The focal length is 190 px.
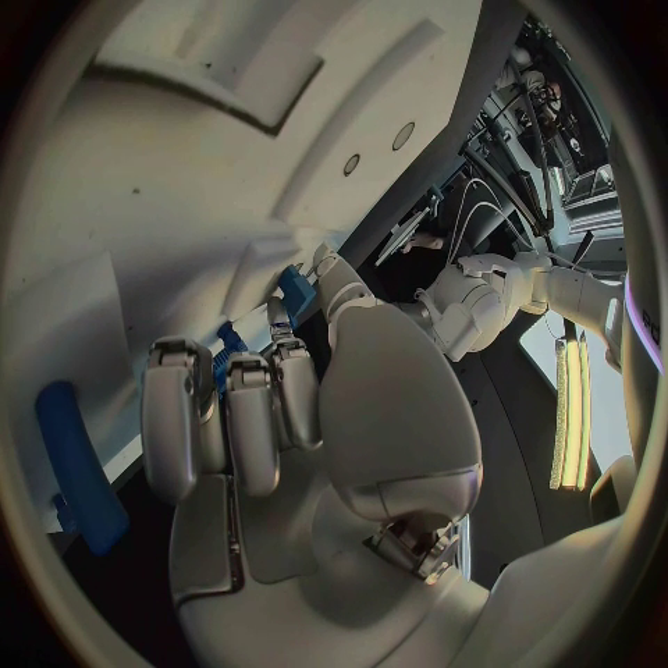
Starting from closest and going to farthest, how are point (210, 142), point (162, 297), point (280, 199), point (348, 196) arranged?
point (210, 142) → point (162, 297) → point (280, 199) → point (348, 196)

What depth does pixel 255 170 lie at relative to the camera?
0.191ft

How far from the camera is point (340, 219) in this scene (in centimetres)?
14.6

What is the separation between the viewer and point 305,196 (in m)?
0.085

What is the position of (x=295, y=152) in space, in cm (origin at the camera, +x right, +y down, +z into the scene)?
(-1.4, -6.1, 6.5)

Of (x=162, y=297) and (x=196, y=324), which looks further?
(x=196, y=324)

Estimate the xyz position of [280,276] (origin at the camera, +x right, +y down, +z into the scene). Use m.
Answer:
(-0.036, -0.034, 0.136)

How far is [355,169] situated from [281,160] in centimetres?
5.4

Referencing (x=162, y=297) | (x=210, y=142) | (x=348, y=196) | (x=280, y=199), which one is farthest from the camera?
(x=348, y=196)

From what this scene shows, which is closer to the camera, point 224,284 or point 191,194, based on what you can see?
point 191,194

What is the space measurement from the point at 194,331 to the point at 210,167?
8.4 cm

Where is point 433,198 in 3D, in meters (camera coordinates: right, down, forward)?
(0.706, -0.729, 1.028)

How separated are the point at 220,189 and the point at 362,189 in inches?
4.46

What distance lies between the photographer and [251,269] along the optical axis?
98 millimetres

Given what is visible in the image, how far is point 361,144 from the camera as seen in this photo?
79mm

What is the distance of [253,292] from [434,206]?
1419 millimetres

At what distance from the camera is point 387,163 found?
0.119m

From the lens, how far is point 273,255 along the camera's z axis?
4.18 inches

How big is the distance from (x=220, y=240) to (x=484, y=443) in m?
2.181

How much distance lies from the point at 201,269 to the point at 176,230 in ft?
0.084

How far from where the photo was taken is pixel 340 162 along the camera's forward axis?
81mm

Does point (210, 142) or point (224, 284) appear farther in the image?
point (224, 284)

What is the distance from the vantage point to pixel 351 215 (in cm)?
15.8
